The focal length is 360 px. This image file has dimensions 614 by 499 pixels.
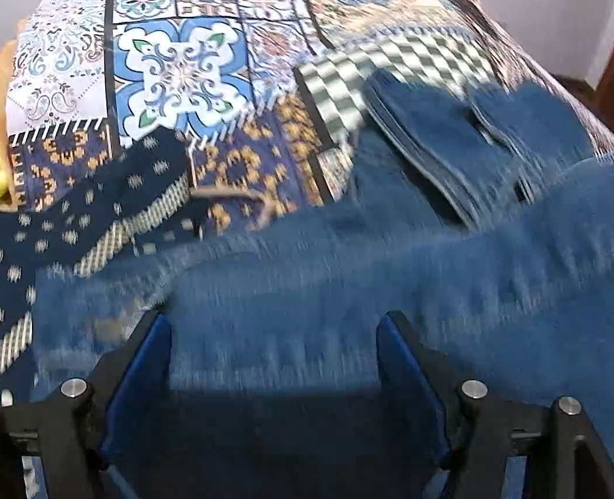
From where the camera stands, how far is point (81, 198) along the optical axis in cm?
22.0

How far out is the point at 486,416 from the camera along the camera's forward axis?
66 mm

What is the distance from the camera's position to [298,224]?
0.608ft

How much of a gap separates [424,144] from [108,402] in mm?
176

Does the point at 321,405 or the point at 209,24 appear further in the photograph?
the point at 209,24

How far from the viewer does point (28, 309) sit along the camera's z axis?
0.157 meters

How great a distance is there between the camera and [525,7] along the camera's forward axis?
1.097 meters

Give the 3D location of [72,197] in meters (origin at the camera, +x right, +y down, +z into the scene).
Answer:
(-0.175, -0.037, 0.224)

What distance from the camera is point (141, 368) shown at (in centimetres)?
8.6

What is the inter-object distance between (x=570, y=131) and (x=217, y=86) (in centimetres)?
30.4

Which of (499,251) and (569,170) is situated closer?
(499,251)

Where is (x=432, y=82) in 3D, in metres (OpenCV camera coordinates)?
(0.102, -0.129, 0.248)

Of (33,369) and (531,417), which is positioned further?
(33,369)

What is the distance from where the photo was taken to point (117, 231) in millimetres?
207

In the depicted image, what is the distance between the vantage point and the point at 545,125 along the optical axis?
7.77 inches

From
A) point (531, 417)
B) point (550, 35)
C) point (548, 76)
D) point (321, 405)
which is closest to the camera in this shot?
point (531, 417)

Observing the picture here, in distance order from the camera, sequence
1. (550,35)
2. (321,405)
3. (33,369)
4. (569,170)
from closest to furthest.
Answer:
(321,405), (33,369), (569,170), (550,35)

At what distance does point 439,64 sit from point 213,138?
207 mm

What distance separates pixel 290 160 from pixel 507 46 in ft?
1.340

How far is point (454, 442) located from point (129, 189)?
0.239 m

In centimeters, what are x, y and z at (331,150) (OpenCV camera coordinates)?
(1.8, -7.0, 24.8)

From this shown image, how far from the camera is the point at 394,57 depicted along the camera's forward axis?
25.8 centimetres

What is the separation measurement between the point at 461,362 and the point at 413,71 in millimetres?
231
